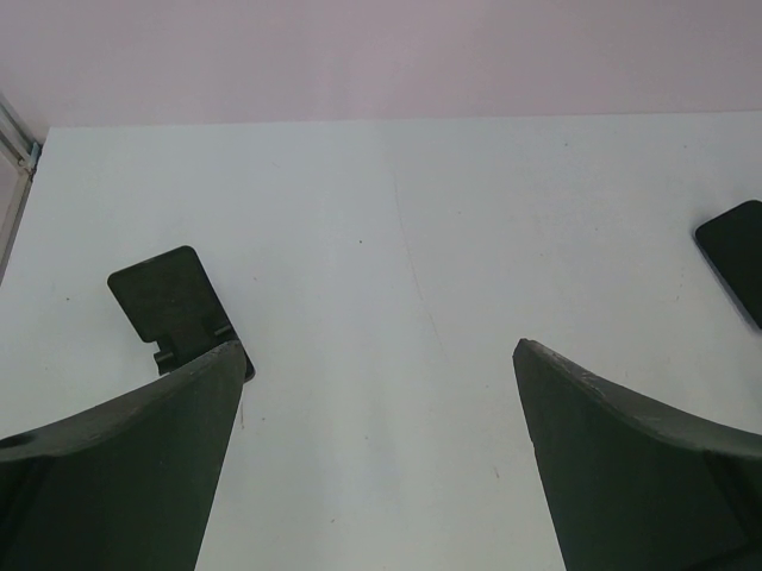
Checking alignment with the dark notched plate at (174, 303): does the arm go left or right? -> Left
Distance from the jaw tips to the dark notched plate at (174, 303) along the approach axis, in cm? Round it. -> Approximately 15 centimetres
